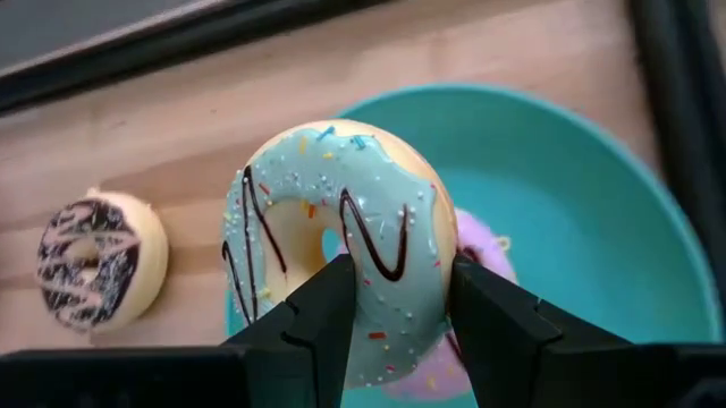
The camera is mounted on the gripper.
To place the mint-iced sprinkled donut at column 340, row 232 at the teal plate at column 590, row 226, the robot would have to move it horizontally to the right in the image.
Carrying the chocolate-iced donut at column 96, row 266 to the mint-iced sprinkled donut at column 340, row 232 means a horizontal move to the right in the frame.
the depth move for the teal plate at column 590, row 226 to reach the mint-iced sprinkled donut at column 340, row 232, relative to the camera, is closer
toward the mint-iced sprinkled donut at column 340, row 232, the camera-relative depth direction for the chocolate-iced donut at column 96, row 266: closer
